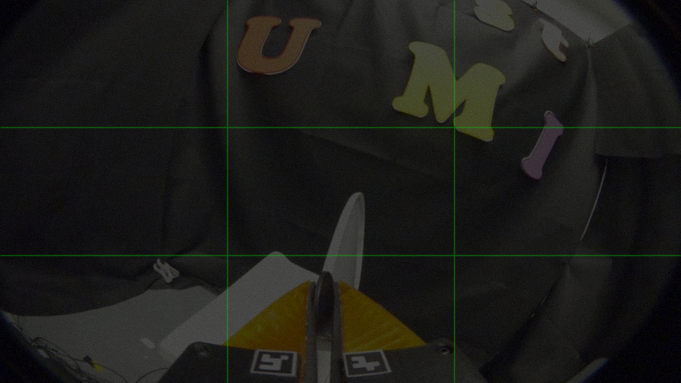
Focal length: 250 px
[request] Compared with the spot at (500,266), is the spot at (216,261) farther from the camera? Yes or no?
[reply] yes
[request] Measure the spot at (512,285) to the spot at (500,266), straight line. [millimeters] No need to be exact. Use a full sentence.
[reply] Between the spot at (512,285) and the spot at (500,266), the distance is 142 mm.
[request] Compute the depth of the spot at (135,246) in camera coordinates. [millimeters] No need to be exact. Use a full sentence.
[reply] Relative to the camera, the spot at (135,246) sits at a depth of 835 mm.
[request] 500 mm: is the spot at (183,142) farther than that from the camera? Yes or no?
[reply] yes
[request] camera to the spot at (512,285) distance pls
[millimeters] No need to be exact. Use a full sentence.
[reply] The z-distance from the camera to the spot at (512,285) is 839 mm.
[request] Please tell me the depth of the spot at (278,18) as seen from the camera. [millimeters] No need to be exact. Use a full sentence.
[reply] The spot at (278,18) sits 835 mm from the camera.
